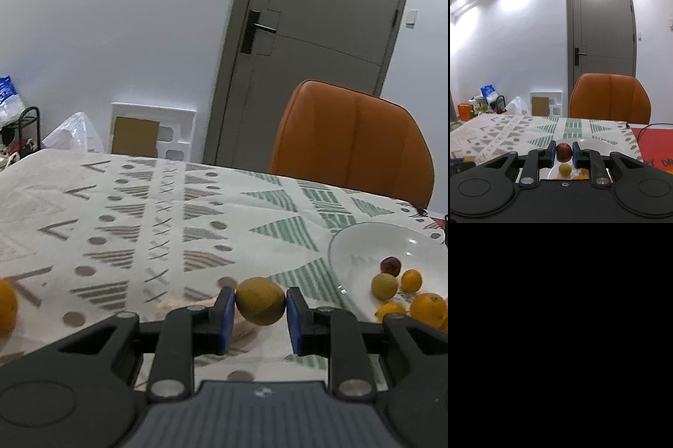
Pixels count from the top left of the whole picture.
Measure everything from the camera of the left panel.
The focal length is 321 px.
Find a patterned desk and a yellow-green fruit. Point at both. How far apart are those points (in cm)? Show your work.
Patterned desk: at (93, 207), depth ≈ 33.1 cm
Yellow-green fruit: at (260, 301), depth ≈ 13.8 cm
Offset across the image ≈ 20.0 cm
Depth offset = 33.1 − 13.8 = 19.3 cm
Distance = √(offset across the image² + depth offset²) = √(20.0² + 19.3²) = 27.8 cm
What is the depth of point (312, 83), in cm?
72.3
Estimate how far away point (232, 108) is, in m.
1.60
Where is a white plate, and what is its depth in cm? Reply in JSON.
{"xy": [356, 241], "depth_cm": 33.8}
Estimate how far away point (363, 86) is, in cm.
161.1
